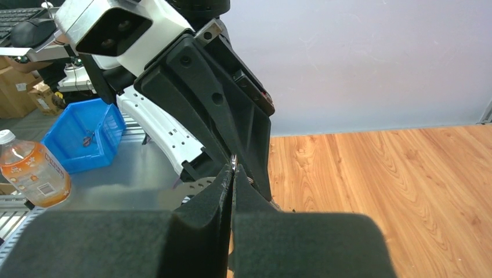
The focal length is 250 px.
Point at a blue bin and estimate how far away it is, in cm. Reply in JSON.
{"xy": [91, 120], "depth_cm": 81.3}
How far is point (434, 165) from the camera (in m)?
0.571
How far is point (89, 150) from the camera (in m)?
0.773
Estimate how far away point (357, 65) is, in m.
0.650
